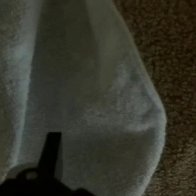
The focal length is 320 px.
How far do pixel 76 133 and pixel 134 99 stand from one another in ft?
0.141

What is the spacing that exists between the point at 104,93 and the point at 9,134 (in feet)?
0.187

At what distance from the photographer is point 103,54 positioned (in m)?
0.171

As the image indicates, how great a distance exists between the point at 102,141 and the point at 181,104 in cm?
5.7

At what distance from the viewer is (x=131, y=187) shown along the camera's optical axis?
188 millimetres

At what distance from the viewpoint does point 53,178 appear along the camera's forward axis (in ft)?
0.377

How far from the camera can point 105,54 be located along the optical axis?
16.9cm

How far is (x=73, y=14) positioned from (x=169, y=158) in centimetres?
11.0

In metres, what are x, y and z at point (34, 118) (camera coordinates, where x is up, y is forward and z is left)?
(-0.012, 0.192, 0.039)

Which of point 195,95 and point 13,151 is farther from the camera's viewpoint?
point 195,95

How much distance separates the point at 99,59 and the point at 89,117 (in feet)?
0.110

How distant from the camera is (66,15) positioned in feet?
0.576

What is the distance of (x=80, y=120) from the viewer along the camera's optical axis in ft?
0.610

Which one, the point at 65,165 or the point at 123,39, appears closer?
the point at 123,39

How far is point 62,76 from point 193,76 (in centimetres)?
8.1

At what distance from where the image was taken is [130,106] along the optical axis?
0.567 feet

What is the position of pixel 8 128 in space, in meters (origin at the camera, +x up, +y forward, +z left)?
(-0.017, 0.174, 0.049)

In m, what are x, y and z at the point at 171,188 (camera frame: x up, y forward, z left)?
(-0.061, 0.217, -0.049)

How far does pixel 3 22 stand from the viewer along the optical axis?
0.160 meters

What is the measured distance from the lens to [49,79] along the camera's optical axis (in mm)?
187

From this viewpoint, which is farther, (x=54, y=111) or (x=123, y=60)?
(x=54, y=111)
